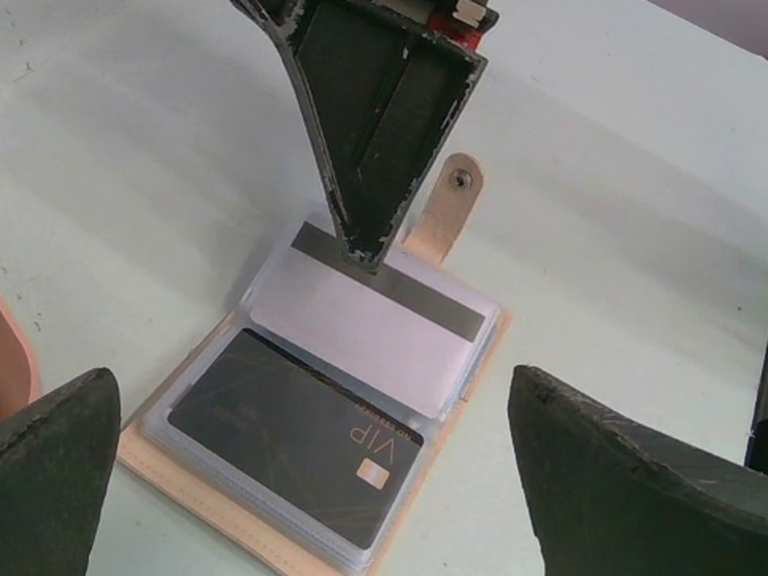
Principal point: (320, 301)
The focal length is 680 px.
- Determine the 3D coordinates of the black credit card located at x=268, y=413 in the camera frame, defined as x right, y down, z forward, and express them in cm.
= (-1.9, 4.2, 25.7)
